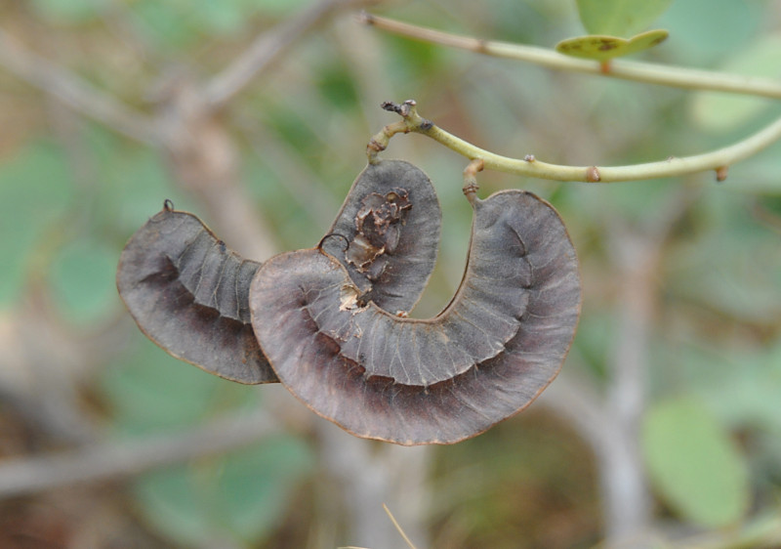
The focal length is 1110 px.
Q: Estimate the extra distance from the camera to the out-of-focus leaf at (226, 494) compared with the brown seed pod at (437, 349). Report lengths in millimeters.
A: 90 millimeters.
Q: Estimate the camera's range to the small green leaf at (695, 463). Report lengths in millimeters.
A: 167 millimeters.
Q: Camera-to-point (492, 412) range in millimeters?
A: 110 millimeters.
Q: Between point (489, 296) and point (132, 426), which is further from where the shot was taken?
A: Point (132, 426).
